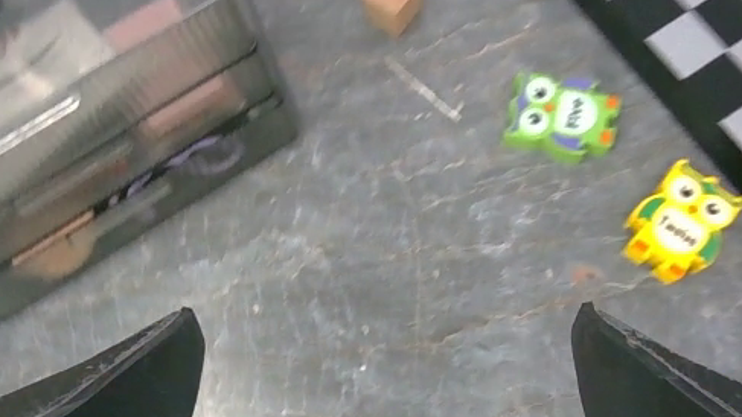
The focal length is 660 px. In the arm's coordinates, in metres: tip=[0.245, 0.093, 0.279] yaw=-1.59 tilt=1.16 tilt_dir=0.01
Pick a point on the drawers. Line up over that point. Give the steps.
Drawers: at (131, 134)
Going straight down, the gripper lands at: (419, 395)
Offset right in the picture ≈ -0.150 m
Offset up in the picture ≈ 0.131 m
Picture right, in the arm's axes = (cos(yaw), sin(yaw)) = (cos(-1.59), sin(-1.59)) = (-0.019, -1.000)
Picture up, in the arm's axes = (-sin(yaw), cos(yaw)) = (1.000, -0.019)
Move = offset right · picture right + offset up · picture up = -0.150 · (-0.019, -1.000) + 0.131 · (1.000, -0.019) = (0.134, 0.148) m
New position = tip + move = (0.245, 0.093) + (0.134, 0.148) = (0.379, 0.241) m
Length of the move = √(0.134² + 0.148²) = 0.200 m
Lined up before the move (within 0.02 m)? 0.200 ≥ 0.02, so no
